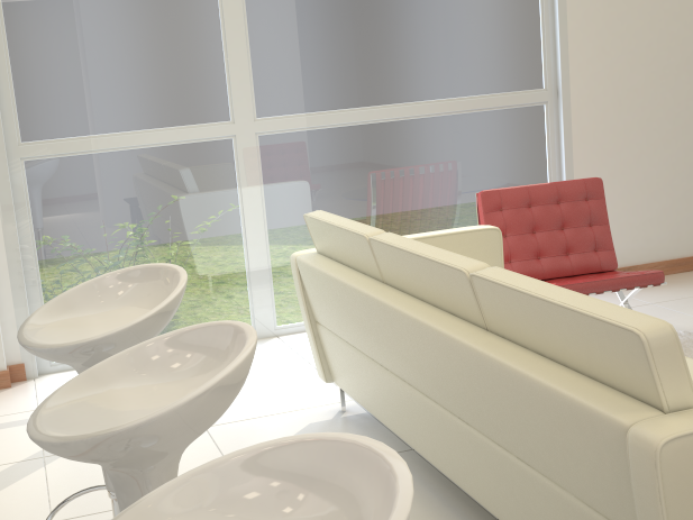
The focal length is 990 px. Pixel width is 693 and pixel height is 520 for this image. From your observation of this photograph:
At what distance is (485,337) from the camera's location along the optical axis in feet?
8.86

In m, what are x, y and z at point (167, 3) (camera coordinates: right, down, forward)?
(-0.97, -1.39, 5.37)

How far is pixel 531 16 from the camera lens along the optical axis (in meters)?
6.09

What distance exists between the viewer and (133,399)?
6.30 feet

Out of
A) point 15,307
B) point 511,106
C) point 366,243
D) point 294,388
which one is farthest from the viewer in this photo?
point 511,106

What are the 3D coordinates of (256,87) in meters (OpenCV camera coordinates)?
(-0.51, -0.98, 5.60)

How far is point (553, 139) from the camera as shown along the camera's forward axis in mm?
6249

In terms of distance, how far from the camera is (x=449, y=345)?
280 cm

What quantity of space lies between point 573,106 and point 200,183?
7.75 feet

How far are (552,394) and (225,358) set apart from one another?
80cm

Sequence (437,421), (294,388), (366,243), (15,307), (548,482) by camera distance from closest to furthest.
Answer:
(548,482) → (437,421) → (366,243) → (294,388) → (15,307)

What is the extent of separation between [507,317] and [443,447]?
74 centimetres

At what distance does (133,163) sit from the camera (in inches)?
214

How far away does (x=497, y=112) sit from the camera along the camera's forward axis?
611cm

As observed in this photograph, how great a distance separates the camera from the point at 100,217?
17.8 ft

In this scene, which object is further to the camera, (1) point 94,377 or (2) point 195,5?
(2) point 195,5

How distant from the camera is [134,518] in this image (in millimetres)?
1304

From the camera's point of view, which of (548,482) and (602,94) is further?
(602,94)

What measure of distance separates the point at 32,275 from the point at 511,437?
137 inches

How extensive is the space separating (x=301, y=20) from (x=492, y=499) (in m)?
3.47

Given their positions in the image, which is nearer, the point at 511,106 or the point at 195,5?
the point at 195,5

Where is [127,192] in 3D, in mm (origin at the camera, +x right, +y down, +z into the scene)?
(-1210, -372, 5441)

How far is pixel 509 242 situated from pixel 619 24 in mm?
1883
